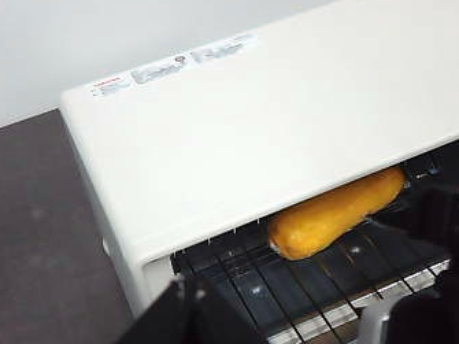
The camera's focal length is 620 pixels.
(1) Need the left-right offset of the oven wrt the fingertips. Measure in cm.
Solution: right by 8.9 centimetres
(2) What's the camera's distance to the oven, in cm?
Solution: 44.4 centimetres
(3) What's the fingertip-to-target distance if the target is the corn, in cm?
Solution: 30.6 centimetres
